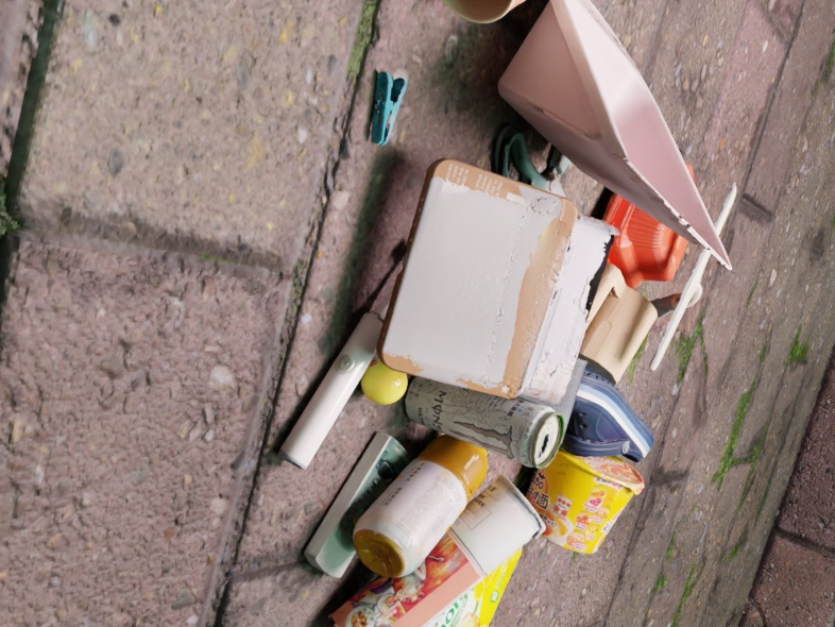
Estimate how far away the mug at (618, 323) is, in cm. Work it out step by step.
Opposite edges: (634, 289), (590, 364)
Actual size ≈ 10.6 cm
Size in pixels = √((634 − 590)² + (364 − 289)²) = 87 px
Focal length ≈ 970 px
Depth = focal length × actual size ÷ size in pixels = 970 × 10.6 ÷ 87 = 118.2 cm
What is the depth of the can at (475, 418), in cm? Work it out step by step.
Opposite edges: (409, 386), (560, 445)
Actual size ≈ 15.2 cm
Size in pixels = √((560 − 409)² + (445 − 386)²) = 162 px
Depth = focal length × actual size ÷ size in pixels = 970 × 15.2 ÷ 162 = 91.0 cm
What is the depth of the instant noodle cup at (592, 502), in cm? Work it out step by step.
Opposite edges: (619, 457), (553, 543)
Actual size ≈ 13.6 cm
Size in pixels = √((619 − 553)² + (543 − 457)²) = 108 px
Depth = focal length × actual size ÷ size in pixels = 970 × 13.6 ÷ 108 = 122.1 cm
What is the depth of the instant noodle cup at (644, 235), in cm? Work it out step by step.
Opposite edges: (602, 219), (678, 268)
Actual size ≈ 11.2 cm
Size in pixels = √((678 − 602)² + (268 − 219)²) = 90 px
Depth = focal length × actual size ÷ size in pixels = 970 × 11.2 ÷ 90 = 120.7 cm
